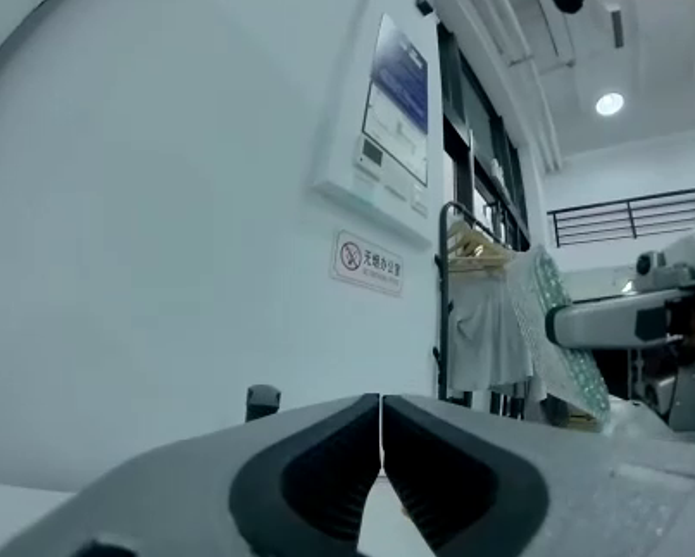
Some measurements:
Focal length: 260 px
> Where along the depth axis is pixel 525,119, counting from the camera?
Its depth is about 3465 millimeters.
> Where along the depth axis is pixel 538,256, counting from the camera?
Its depth is about 138 millimeters.
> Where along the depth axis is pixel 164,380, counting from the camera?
Its depth is about 322 millimeters.
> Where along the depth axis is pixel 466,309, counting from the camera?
Its depth is about 1067 millimeters.
